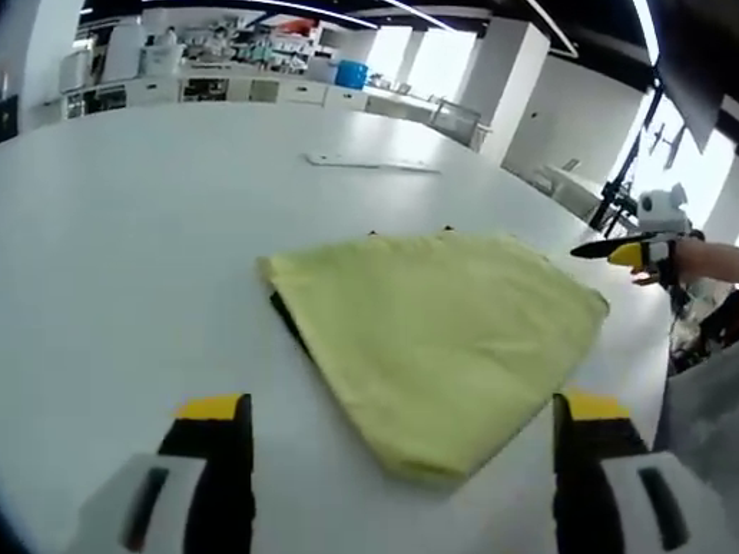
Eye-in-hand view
Input: Which is the more faraway one, the spot at pixel column 484, row 317 or the spot at pixel column 237, row 49?
Output: The spot at pixel column 237, row 49.
Input: need distance the spot at pixel column 237, row 49 to the spot at pixel column 579, row 130
Output: 647.6 centimetres.
Input: quick q: the spot at pixel column 414, row 251 farther from cam than the spot at pixel column 259, row 380? Return a boolean.
Output: True
Input: Guess how far the spot at pixel column 579, row 130 is from the lens.
Output: 360.4 centimetres.
Input: How far is the spot at pixel column 259, row 380 away from the spot at pixel column 527, row 513?
Output: 18.1 centimetres.
Input: Is the separation between the spot at pixel column 388, row 392 and the camera under 8 centimetres? Return a boolean.
Output: False
